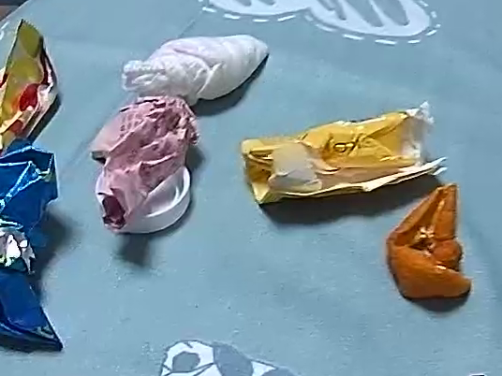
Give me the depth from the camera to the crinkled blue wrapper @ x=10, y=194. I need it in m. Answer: 0.206 m or so.
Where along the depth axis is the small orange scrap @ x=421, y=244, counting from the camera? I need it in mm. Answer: The small orange scrap @ x=421, y=244 sits about 229 mm away.
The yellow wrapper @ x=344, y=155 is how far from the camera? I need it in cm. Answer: The depth is 24.7 cm.
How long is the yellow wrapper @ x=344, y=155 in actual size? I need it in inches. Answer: That's around 3.3 in.
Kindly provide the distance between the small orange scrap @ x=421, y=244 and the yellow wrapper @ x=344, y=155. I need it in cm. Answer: Around 5.2 cm, point to point.
